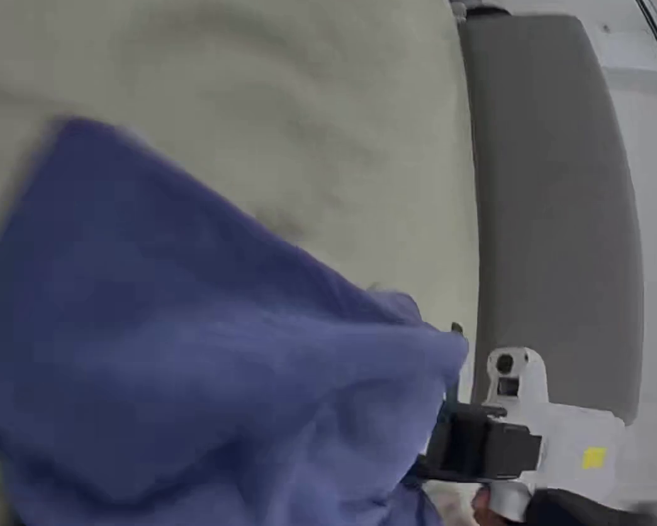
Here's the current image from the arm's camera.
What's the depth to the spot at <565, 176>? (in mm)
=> Looks like 899 mm.
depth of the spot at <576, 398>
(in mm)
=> It's about 766 mm away.
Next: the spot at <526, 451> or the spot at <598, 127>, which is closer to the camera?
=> Looks like the spot at <526, 451>.
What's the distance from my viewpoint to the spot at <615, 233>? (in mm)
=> That's 801 mm.
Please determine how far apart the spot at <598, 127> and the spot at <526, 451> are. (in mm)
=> Just about 1131 mm.
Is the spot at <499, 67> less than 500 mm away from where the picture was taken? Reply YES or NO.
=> NO
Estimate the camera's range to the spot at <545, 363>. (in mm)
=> About 827 mm from the camera.
